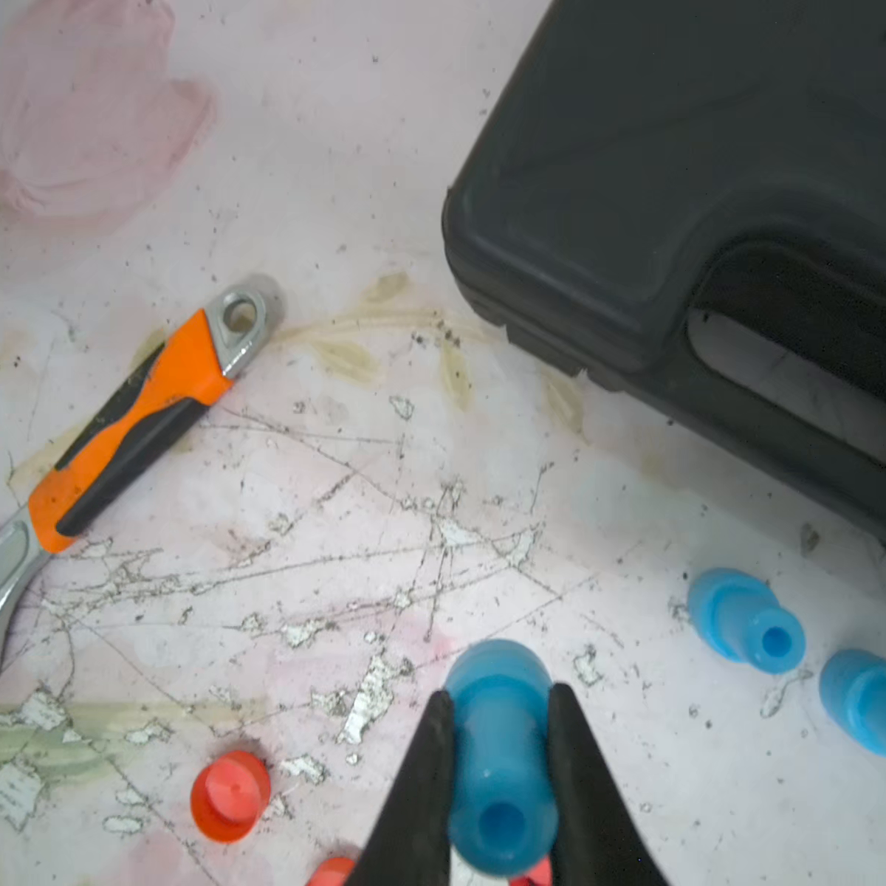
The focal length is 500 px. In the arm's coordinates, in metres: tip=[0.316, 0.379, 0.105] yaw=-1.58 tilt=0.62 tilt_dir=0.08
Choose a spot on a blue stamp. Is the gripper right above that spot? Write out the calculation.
Blue stamp: pixel (500, 766)
Going straight down, the gripper lands at: (496, 715)
Error right in the image ≈ 0.001 m
Error up in the image ≈ -0.001 m
Image right, in the arm's axes = (cos(yaw), sin(yaw)) = (cos(-1.58), sin(-1.58)) = (-0.009, -1.000)
Image up, in the arm's axes = (-sin(yaw), cos(yaw)) = (1.000, -0.009)
Move = error right × image right + error up × image up = 0.001 × (-0.009, -1.000) + (-0.001) × (1.000, -0.009) = (-0.001, -0.001) m
Goal = tip + move = (0.316, 0.379) + (-0.001, -0.001) = (0.315, 0.378) m
Length of the move = √((-0.001)² + (-0.001)²) = 0.001 m
Lined up (within 0.02 m)? 0.001 < 0.02, so yes
